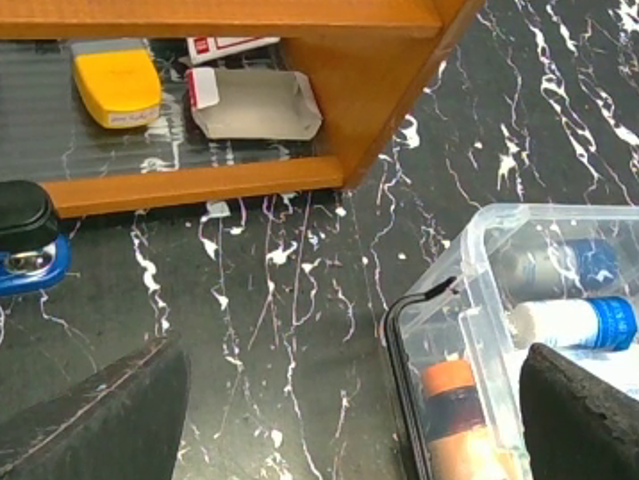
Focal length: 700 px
Can you estimate how far the spot at (307,404) is from the spot at (347,348) (millimeters)?
Answer: 42 millimeters
is the spot at (307,404) further away than 160 millimeters from cam
Answer: yes
What's the depth of the spot at (309,70) in this frame (millimeters)?
Answer: 464 millimeters
what depth is the spot at (88,304) at
Use millimeters.
Answer: 374 millimeters
